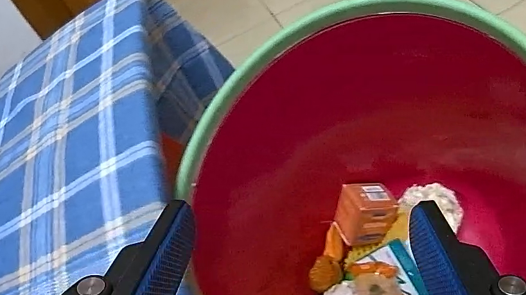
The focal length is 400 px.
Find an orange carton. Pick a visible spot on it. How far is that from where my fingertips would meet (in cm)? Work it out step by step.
Where the fingertips would meet: pixel (309, 213), depth ≈ 12.9 cm
Orange carton: pixel (366, 210), depth ≈ 35.8 cm
Forward = object depth − fingertip depth = 35.8 − 12.9 = 22.9 cm
Right of the fingertips ≈ 5.5 cm
Down from the fingertips ≈ 6.2 cm
Straight-line distance = √(forward² + right² + down²) = √(22.9² + 5.5² + 6.2²) = 24.4 cm
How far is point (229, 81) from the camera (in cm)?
26.9
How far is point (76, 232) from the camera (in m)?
0.20
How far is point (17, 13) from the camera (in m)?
1.29
